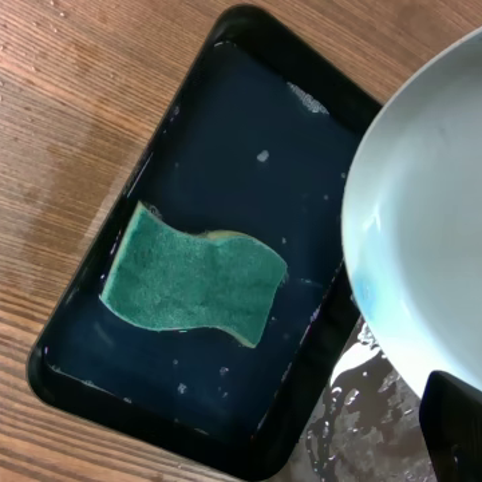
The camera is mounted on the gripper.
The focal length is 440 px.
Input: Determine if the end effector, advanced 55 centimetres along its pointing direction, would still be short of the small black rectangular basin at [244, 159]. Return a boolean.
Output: false
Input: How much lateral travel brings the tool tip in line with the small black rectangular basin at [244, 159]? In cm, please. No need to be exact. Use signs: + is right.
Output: 3
